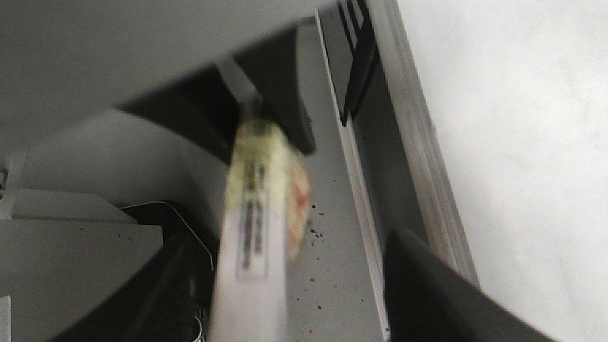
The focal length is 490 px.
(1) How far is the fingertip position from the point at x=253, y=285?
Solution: 22 mm
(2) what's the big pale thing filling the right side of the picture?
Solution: a flat whitish surface
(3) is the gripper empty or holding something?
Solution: holding something
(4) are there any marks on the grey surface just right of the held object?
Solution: yeah, it has a scatter of small dark specks on it.
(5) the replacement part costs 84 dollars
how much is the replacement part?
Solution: the replacement part costs 84 dollars.
